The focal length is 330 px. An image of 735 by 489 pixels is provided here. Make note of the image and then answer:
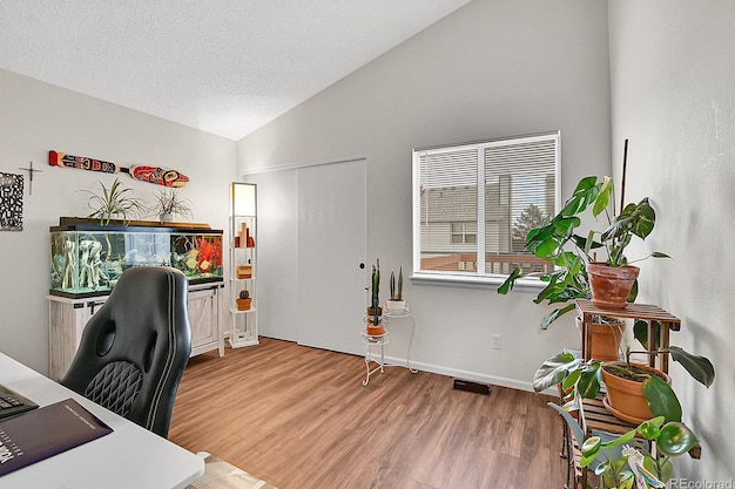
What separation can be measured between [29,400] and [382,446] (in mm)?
1613

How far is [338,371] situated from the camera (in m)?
3.05

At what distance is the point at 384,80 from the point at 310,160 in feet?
3.66

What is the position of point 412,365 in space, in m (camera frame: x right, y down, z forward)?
(0.42, 1.12, 3.11)

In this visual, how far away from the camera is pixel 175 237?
10.5ft

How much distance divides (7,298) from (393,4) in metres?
3.71

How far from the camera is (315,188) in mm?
3698

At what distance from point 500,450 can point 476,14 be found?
325cm

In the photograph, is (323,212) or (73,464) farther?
(323,212)

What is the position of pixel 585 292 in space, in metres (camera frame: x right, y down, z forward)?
(0.94, 0.21, 1.45)

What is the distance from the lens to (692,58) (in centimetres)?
104

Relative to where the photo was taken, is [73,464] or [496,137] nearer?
[73,464]

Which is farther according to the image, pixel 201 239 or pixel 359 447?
pixel 201 239

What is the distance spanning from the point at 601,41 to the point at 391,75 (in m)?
1.67

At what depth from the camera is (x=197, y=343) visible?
3.18 metres

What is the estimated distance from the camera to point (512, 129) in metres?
2.70

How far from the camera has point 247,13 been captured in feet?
7.91

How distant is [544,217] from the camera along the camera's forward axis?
2.64 metres

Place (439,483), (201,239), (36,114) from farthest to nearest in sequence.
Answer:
(201,239) > (36,114) > (439,483)

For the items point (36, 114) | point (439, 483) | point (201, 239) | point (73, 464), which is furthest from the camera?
point (201, 239)

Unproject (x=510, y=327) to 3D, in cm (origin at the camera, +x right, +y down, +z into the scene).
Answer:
(115, 67, 270)

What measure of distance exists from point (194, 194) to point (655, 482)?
4094mm

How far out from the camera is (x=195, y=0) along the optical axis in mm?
2210
